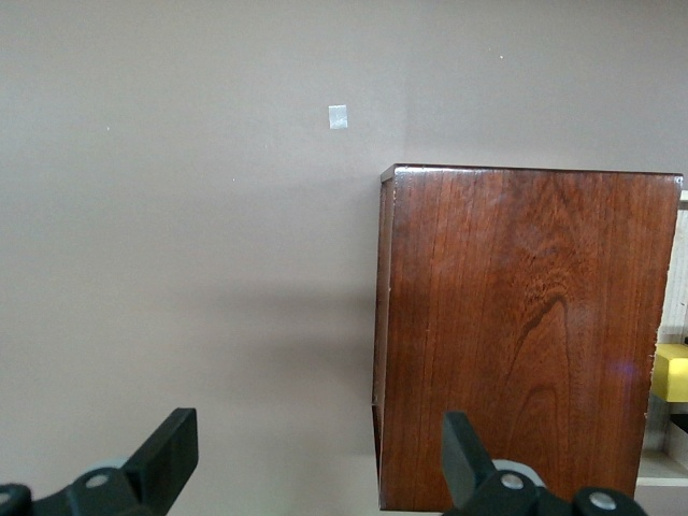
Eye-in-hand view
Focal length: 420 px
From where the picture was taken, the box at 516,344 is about 39.0 centimetres away.
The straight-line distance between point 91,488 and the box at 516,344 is 36.2 centimetres.
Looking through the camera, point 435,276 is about 38.0 centimetres away.
